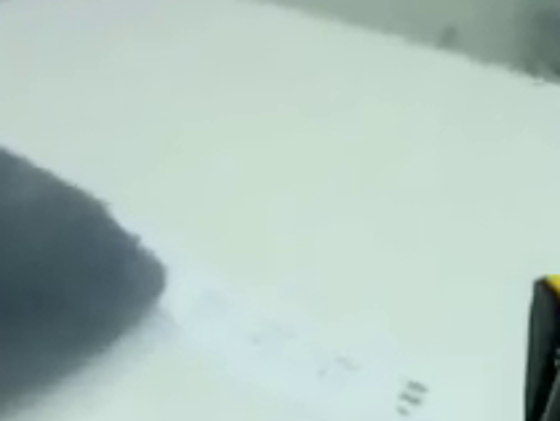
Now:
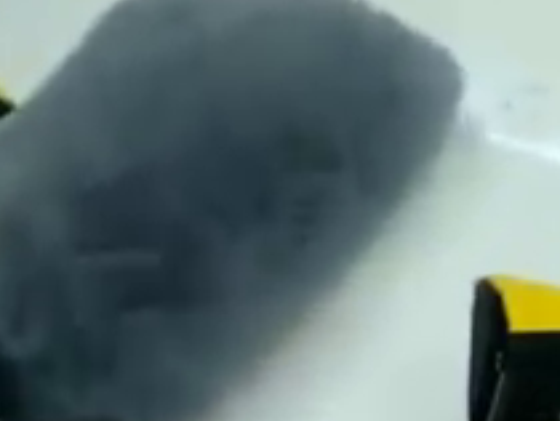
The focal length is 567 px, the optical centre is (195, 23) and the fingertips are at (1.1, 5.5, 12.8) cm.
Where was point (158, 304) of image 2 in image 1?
out of view
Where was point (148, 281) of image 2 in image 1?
out of view
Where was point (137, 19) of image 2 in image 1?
out of view
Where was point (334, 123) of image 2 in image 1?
[64, 292]
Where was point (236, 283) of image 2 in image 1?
out of view
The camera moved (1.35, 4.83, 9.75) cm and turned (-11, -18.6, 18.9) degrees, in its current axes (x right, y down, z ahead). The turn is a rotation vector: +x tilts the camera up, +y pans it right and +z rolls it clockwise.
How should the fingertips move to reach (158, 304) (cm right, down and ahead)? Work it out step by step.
Match in image 1: out of view, so can't triangulate
Depth by eye ≈ 13.5 cm
Right of the camera ≈ -1.0 cm
Down from the camera ≈ 7.4 cm
From the fingertips = (right, down, depth) - fingertips = (-1.0, 7.4, 13.5) - (1.1, 5.5, 12.8) = (-2.1, 1.9, 0.7) cm
Between the fingers? no
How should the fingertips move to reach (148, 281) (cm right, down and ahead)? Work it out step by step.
Match in image 1: out of view, so can't triangulate
Depth by eye ≈ 13.8 cm
Right of the camera ≈ -1.3 cm
Down from the camera ≈ 6.8 cm
From the fingertips = (right, down, depth) - fingertips = (-1.3, 6.8, 13.8) - (1.1, 5.5, 12.8) = (-2.4, 1.3, 1.0) cm
Between the fingers? maybe
